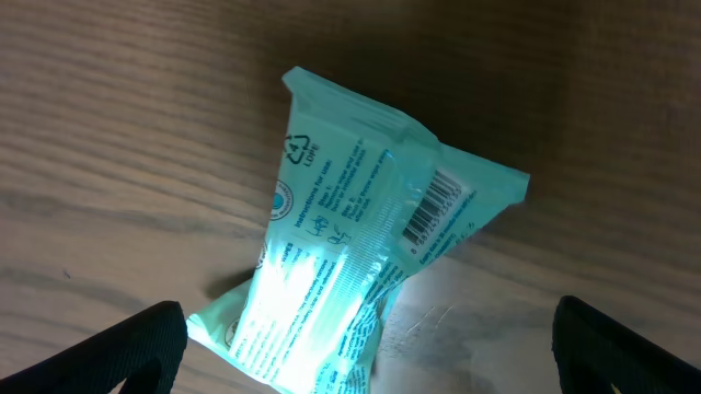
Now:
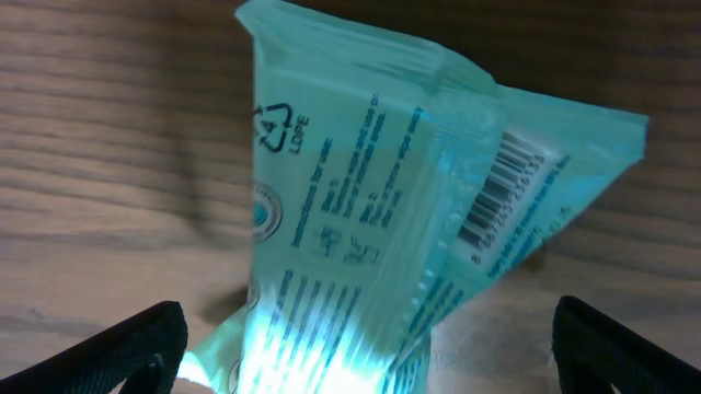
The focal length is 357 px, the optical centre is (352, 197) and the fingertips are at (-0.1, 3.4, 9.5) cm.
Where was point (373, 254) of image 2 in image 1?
[347, 239]
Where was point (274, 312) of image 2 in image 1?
[275, 272]
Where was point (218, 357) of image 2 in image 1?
[218, 317]
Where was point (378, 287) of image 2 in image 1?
[348, 262]
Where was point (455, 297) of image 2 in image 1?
[397, 275]
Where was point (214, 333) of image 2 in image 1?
[216, 300]
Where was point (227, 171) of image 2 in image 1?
[249, 178]
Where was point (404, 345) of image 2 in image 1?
[360, 308]
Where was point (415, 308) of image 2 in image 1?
[371, 281]
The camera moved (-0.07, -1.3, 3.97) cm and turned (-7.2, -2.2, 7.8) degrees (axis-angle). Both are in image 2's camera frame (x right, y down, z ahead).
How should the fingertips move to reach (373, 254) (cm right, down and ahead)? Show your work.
Match in image 1: (347, 239)
Lens distortion: small
Without the rotation = (347, 239) rotated by (7.2, 2.2, -7.8) degrees = (363, 193)
Disparity in y = 193 − 254 = -61 px
Pixels from centre = 193 − 197 = -4 px
Depth = (focal length × move down − pixels from centre × move ahead) ÷ disparity = (357 × (-1.3) − (-4) × 3.97) ÷ (-61) = (-464.1 − (-15.88)) ÷ (-61) = -448.22 ÷ (-61) = 7.3 cm
Right of the camera = (x − centre x) × depth ÷ focal length = (373 − 352) × 7.3 ÷ 357 = 0.4 cm
Down from the camera = (y − centre y) × depth ÷ focal length = (254 − 197) × 7.3 ÷ 357 = 1.2 cm
From the fingertips = (right, down, depth) − fingertips = (0.4, 1.2, 7.3) − (-0.1, 3.4, 9.5) = (0.5, -2.2, -2.2) cm
If I closed now, would that point be between the fingertips? no
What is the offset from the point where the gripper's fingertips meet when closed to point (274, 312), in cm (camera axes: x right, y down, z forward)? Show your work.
Match in image 1: (275, 272)
Lens distortion: small
Without the rotation = (275, 272) rotated by (7.2, 2.2, -7.8) degrees = (298, 234)
Disparity in y = 234 − 312 = -78 px
Pixels from centre = 234 − 197 = 37 px
Depth = (focal length × move down − pixels from centre × move ahead) ÷ disparity = (357 × (-1.3) − 37 × 3.97) ÷ (-78) = (-464.1 − 146.89) ÷ (-78) = -610.99 ÷ (-78) = 7.8 cm
Right of the camera = (x − centre x) × depth ÷ focal length = (274 − 352) × 7.8 ÷ 357 = -1.7 cm
Down from the camera = (y − centre y) × depth ÷ focal length = (312 − 197) × 7.8 ÷ 357 = 2.5 cm
From the fingertips = (right, down, depth) − fingertips = (-1.7, 2.5, 7.8) − (-0.1, 3.4, 9.5) = (-1.6, -0.9, -1.7) cm
If I closed now, would that point be between the fingertips? maybe
